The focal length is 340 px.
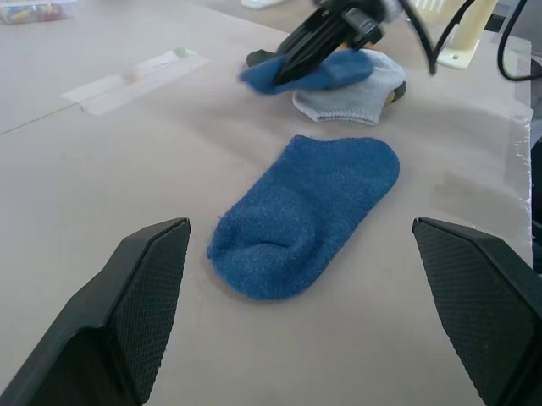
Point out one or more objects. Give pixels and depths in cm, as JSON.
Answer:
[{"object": "grey-white sock", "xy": [360, 95], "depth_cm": 33.6}]

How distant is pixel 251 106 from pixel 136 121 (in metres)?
0.108

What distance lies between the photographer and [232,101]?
13.10 inches

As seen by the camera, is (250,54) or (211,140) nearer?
(211,140)

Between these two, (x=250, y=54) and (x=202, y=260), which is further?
(x=250, y=54)

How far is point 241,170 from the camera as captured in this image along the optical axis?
256 mm

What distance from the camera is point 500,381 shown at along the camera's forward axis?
2.54 inches

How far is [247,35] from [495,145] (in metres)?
0.360

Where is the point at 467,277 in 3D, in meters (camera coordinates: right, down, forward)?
(0.045, 0.016, 0.076)

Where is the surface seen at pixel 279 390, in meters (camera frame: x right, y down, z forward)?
(0.003, 0.080, 0.144)

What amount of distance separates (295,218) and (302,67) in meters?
0.173

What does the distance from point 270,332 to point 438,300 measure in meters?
0.094

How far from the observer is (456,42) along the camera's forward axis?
1.699ft

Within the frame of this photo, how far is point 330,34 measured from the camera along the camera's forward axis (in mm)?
288

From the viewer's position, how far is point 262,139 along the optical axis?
28.9 cm

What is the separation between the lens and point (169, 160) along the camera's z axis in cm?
25.7

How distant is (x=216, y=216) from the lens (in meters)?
0.220

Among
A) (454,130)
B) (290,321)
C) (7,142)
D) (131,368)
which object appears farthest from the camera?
(454,130)
